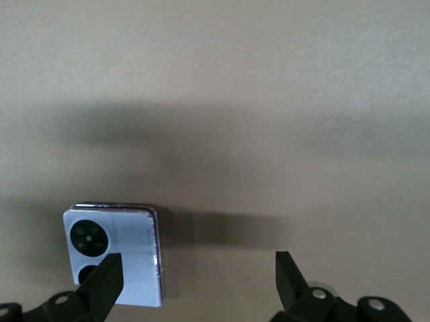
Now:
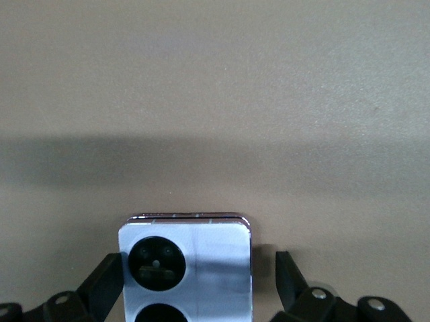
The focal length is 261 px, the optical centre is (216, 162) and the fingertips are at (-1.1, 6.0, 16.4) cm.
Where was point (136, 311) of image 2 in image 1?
[78, 270]
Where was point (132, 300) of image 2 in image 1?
[75, 262]
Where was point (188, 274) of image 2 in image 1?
[110, 246]
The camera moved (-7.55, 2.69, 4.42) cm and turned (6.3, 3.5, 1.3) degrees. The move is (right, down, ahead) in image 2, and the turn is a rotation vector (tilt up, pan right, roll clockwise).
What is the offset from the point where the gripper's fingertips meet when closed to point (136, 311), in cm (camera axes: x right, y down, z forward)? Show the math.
Same point in image 1: (78, 270)
Lens distortion: small
Without the rotation = (78, 270) rotated by (-6.3, -3.5, -1.3) degrees = (51, 314)
Disparity in x = 51 - 136 = -85 px
Pixels from centre = 51 - 216 = -165 px
Depth = (focal length × move right - pixels from centre × move ahead) / disparity = (261 × (-7.55) - (-165) × 4.42) / (-85) = (-1970.55 - (-729.3)) / (-85) = -1241.25 / (-85) = 14.6 cm
Right of the camera ≈ -4.6 cm
Down from the camera ≈ 8.5 cm
Offset = (right, down, depth) - fingertips = (-4.6, 8.5, 14.6) - (-1.1, 6.0, 16.4) = (-3.5, 2.5, -1.8) cm
Between the fingers? no
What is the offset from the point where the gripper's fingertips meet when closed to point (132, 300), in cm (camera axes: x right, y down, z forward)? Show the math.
Same point in image 1: (75, 262)
Lens distortion: small
Without the rotation = (75, 262) rotated by (-6.3, -3.5, -1.3) degrees = (48, 305)
Disparity in x = 48 - 132 = -84 px
Pixels from centre = 48 - 216 = -168 px
Depth = (focal length × move right - pixels from centre × move ahead) / disparity = (261 × (-7.55) - (-168) × 4.42) / (-84) = (-1970.55 - (-742.56)) / (-84) = -1227.99 / (-84) = 14.6 cm
Right of the camera = (x - centre x) × depth / focal length = (132 - 216) × 14.6 / 261 = -4.7 cm
Down from the camera = (y - centre y) × depth / focal length = (300 - 162) × 14.6 / 261 = 7.7 cm
Offset = (right, down, depth) - fingertips = (-4.7, 7.7, 14.6) - (-1.1, 6.0, 16.4) = (-3.6, 1.7, -1.8) cm
Between the fingers? maybe
